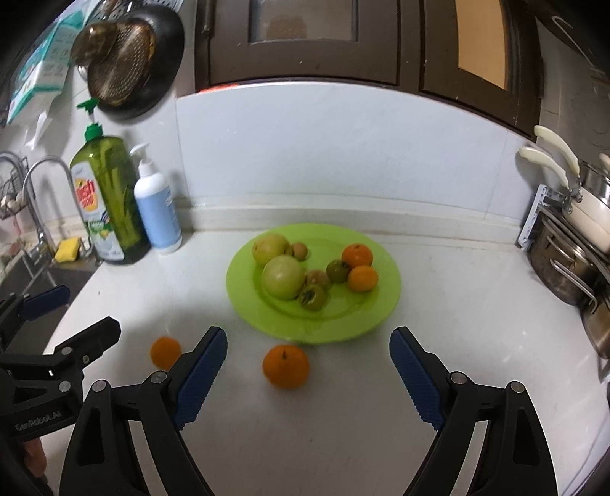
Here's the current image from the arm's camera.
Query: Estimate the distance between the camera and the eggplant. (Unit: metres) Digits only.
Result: eggplant not found
